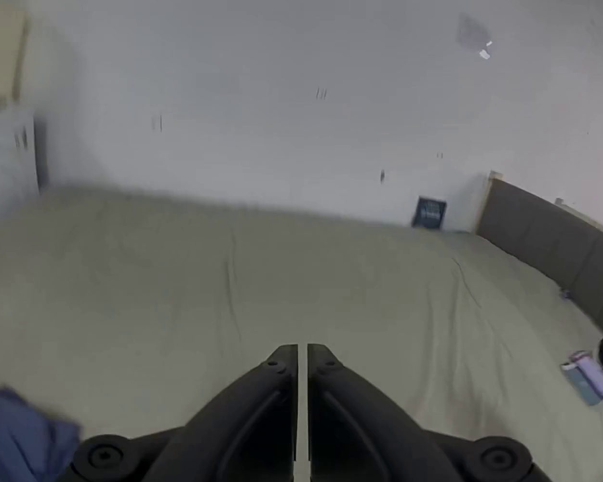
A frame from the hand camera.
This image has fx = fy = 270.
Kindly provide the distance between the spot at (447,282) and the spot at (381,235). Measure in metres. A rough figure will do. 0.41 metres
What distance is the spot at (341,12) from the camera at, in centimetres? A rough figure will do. 86 centimetres
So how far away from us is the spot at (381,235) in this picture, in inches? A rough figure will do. 44 inches
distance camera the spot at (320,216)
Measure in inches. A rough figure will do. 46 inches
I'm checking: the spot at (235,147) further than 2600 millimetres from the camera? No
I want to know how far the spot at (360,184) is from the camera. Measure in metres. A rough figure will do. 1.11 metres
